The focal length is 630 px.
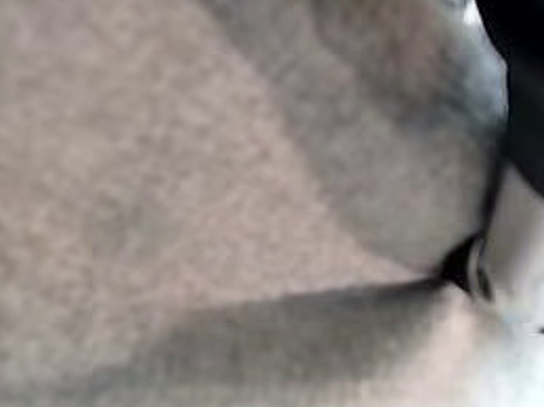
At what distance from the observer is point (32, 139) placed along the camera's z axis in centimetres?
7.5

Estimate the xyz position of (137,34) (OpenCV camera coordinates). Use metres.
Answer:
(-0.015, -0.019, 0.075)

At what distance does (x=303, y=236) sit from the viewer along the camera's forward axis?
7.7 centimetres

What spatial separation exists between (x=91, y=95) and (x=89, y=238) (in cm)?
1.6

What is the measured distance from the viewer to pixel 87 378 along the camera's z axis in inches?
3.02

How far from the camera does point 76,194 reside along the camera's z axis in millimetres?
76

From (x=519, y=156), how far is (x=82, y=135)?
0.049 m

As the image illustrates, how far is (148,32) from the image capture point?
0.075 m

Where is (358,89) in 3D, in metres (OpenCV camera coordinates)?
(0.010, -0.013, 0.073)

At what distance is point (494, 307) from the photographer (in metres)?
0.090

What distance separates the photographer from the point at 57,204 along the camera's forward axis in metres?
0.076

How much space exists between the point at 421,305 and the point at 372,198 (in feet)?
0.061

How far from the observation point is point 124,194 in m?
0.077

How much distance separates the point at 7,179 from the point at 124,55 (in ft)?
0.060

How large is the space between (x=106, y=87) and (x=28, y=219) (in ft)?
0.055

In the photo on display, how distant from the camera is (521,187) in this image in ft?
0.224

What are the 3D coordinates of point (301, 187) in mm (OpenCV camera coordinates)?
(4, -2, 75)

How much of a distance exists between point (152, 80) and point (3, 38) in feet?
0.050
